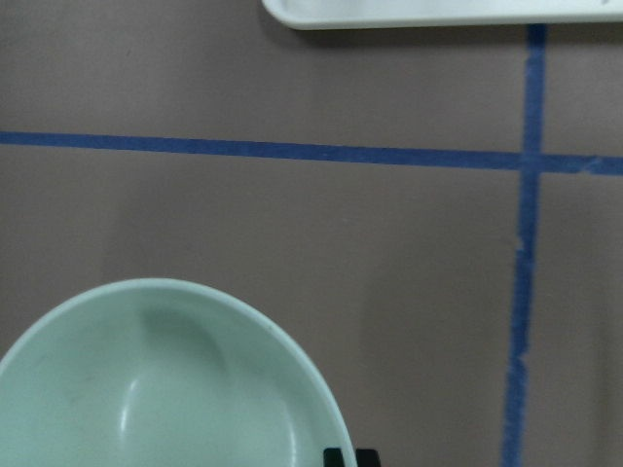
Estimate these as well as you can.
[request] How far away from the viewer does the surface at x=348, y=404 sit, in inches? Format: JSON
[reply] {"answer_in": 9.9}
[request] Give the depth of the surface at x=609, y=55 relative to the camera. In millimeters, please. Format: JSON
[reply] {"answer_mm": 236}
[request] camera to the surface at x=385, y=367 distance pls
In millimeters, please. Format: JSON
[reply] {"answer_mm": 248}
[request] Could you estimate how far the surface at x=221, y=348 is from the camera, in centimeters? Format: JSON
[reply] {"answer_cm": 19.3}
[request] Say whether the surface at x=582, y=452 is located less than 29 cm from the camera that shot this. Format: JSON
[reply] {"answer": true}
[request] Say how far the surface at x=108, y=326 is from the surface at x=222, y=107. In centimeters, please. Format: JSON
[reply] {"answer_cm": 16.2}
